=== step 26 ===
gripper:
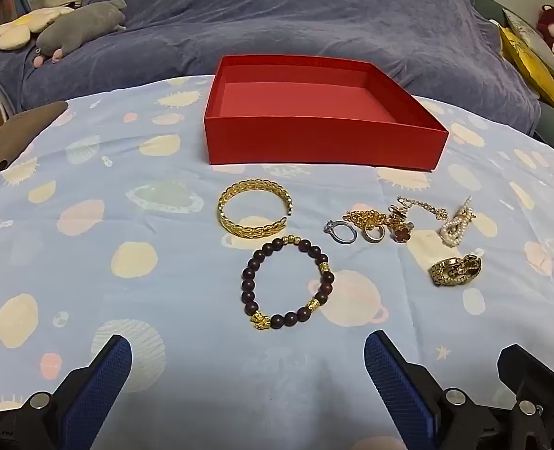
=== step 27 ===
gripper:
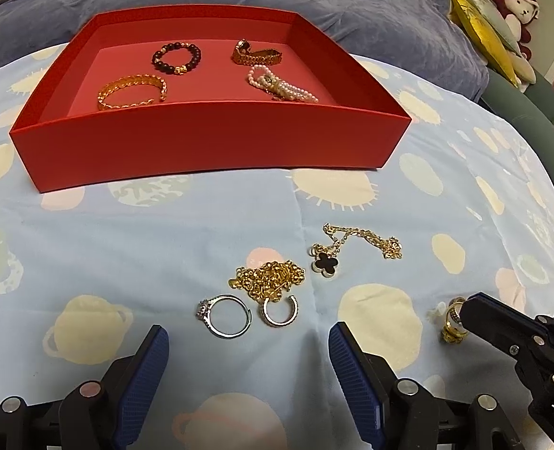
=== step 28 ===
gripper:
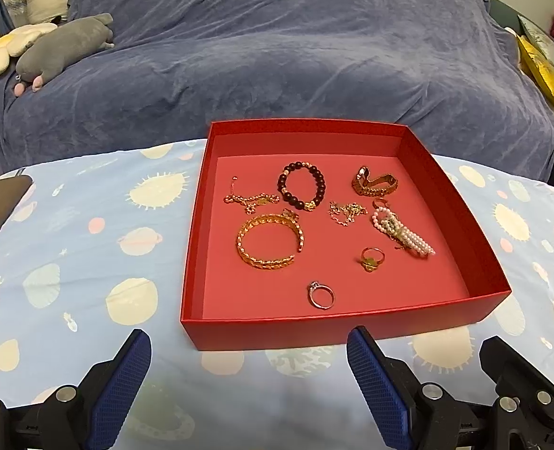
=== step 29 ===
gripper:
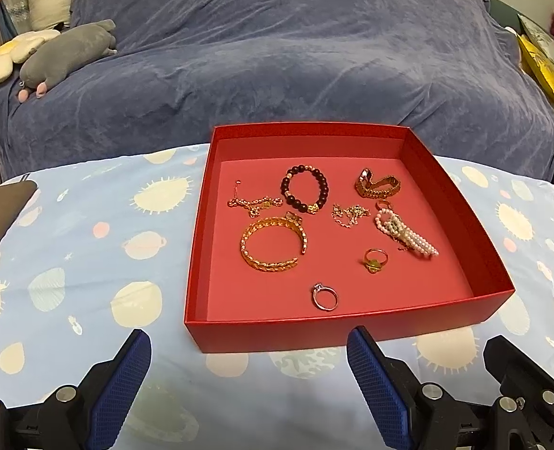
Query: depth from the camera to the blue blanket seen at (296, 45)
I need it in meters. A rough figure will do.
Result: 0.79
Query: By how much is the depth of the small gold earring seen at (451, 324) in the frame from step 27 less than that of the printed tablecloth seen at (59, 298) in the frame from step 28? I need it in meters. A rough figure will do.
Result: 0.06
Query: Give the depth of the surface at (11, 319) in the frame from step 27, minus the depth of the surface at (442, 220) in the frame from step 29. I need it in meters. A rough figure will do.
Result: -0.18
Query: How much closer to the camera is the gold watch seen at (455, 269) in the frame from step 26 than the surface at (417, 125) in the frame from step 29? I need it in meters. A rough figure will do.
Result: 0.55
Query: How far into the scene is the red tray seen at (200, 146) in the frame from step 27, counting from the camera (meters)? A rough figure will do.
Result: 0.15
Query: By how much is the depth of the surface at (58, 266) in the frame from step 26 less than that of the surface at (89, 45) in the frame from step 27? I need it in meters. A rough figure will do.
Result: 0.04
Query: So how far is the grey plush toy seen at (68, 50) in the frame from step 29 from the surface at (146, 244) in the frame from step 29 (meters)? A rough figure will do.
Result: 1.03
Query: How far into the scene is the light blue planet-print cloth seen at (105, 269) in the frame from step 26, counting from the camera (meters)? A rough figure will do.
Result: 0.18
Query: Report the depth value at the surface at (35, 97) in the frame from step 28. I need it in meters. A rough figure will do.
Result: 0.66
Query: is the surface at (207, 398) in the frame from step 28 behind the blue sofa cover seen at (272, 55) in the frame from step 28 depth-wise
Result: no
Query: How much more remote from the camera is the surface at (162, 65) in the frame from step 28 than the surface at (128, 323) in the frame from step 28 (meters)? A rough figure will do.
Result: 0.50
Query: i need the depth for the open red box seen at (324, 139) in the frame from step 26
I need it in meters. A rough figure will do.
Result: 0.26
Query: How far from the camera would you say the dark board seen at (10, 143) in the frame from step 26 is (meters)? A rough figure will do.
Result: 0.30
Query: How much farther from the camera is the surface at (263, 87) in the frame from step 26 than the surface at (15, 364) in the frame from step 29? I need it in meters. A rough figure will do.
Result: 0.26
